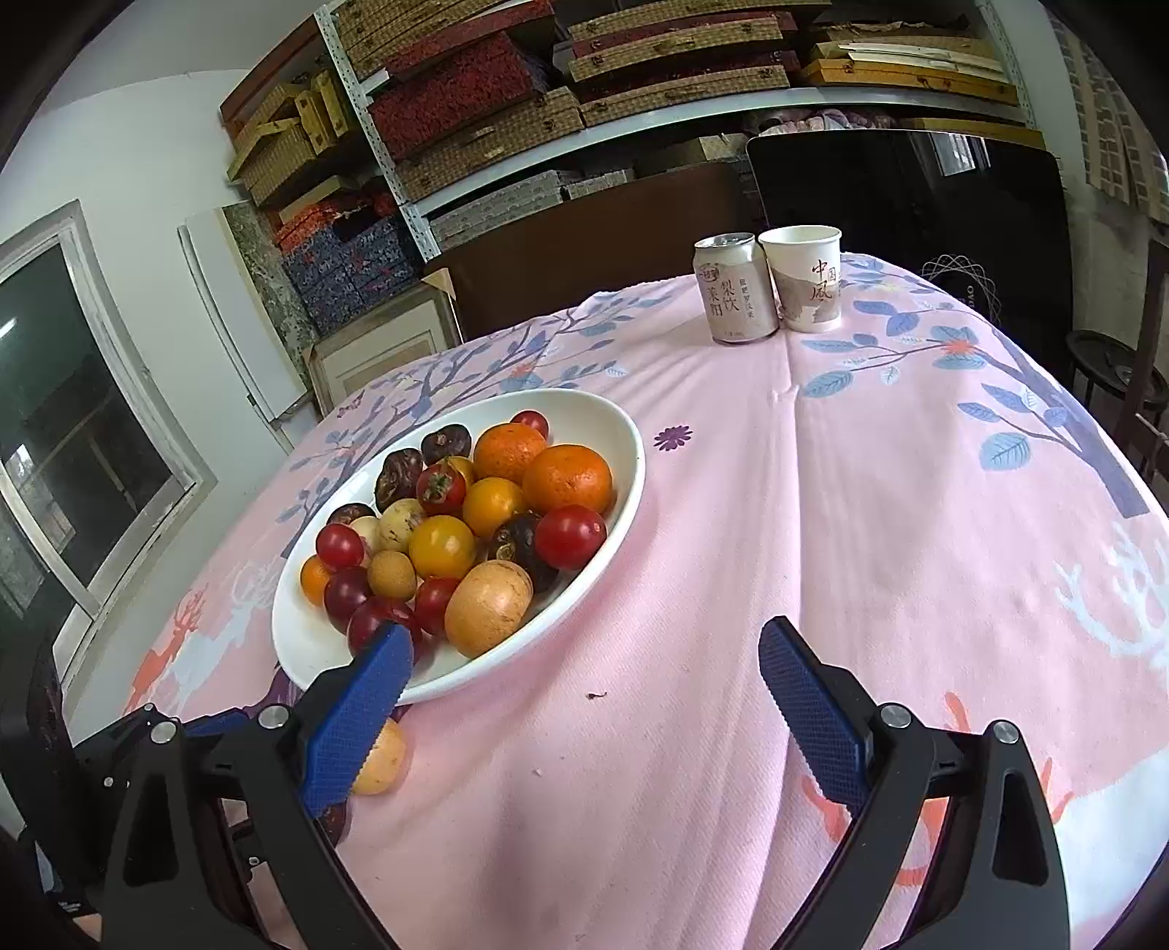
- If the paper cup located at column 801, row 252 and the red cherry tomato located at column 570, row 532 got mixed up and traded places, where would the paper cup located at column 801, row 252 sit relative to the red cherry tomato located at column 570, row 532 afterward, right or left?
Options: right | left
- left
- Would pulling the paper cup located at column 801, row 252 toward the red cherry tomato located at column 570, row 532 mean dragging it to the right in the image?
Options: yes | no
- no
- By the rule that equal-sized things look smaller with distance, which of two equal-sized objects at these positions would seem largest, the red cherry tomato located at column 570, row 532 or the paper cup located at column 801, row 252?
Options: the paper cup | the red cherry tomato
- the red cherry tomato
